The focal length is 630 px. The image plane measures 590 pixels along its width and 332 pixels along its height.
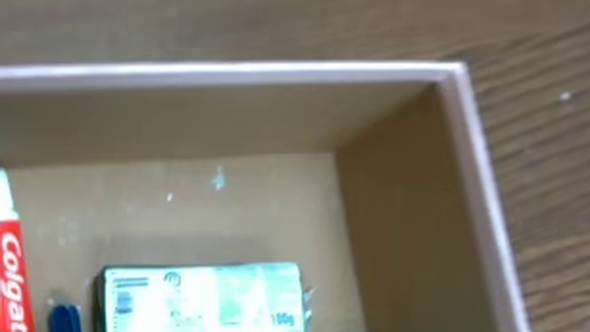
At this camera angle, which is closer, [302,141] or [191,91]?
[191,91]

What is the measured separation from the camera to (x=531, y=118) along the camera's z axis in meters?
0.393

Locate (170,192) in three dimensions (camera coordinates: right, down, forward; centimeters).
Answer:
(-6.0, 1.3, 29.2)

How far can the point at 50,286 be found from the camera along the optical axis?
25.8 cm

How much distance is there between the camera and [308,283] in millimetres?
306

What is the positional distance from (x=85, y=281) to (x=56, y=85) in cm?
10.7

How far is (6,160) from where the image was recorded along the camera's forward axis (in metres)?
0.253

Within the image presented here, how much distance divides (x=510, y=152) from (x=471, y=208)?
157 mm

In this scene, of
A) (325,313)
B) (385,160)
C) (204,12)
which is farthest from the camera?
(204,12)

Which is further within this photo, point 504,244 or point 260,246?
point 260,246

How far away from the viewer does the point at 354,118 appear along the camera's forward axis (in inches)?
10.76

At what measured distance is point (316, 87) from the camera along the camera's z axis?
0.231 metres

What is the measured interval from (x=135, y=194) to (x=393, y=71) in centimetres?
12.9

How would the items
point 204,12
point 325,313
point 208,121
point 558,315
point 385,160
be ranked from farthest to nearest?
point 558,315 > point 204,12 > point 325,313 > point 385,160 > point 208,121

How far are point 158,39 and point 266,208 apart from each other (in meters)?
0.102

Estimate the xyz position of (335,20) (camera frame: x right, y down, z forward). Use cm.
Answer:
(2.1, -8.1, 36.1)

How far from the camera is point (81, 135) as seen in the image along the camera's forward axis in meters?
0.241

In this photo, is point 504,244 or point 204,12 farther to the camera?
point 204,12

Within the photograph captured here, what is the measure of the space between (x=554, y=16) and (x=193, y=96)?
0.290 metres

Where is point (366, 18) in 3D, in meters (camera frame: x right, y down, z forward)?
(0.038, -0.083, 0.369)

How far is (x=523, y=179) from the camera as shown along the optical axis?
1.238ft

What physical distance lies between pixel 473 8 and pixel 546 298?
0.174 meters

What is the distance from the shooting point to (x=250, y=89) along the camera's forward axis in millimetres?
221
